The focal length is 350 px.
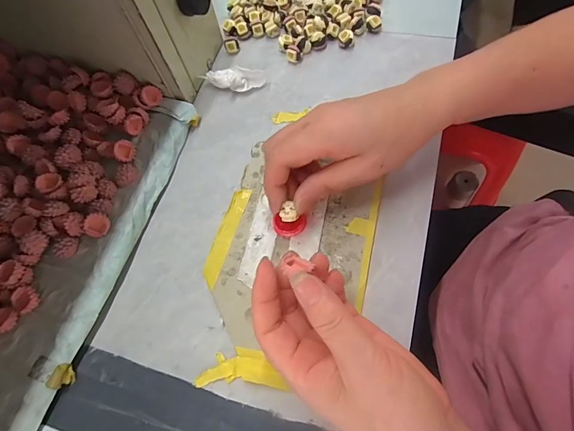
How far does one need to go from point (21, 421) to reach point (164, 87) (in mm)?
292

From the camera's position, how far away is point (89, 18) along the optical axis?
0.29m

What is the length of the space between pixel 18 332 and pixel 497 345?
1.296 ft

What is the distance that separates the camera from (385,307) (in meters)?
0.26

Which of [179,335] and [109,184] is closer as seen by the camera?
[179,335]

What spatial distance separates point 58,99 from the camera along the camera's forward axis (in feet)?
1.09

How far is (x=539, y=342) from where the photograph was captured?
0.27 meters

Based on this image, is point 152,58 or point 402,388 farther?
point 152,58

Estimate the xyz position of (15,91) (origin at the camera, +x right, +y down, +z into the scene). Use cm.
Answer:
(-27.5, -12.5, 35.2)

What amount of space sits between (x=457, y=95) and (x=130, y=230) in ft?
0.91

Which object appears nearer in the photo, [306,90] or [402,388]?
[402,388]

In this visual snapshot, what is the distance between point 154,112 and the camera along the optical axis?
13.69 inches

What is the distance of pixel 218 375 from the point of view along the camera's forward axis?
0.25 meters

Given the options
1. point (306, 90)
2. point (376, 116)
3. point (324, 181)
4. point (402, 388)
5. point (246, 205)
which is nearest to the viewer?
point (402, 388)

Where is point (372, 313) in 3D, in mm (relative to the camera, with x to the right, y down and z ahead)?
(64, 72, 258)

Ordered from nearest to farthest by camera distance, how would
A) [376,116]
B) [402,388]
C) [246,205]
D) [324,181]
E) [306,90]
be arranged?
[402,388] → [376,116] → [324,181] → [246,205] → [306,90]

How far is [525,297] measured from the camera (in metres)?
0.29

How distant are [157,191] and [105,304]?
0.10 meters

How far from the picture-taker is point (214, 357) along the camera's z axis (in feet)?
0.84

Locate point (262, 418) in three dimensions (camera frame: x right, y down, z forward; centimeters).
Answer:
(-1.6, 13.7, 23.6)

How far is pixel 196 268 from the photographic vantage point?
288 mm

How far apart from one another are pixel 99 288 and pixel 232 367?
0.12m

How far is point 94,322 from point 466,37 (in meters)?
0.86
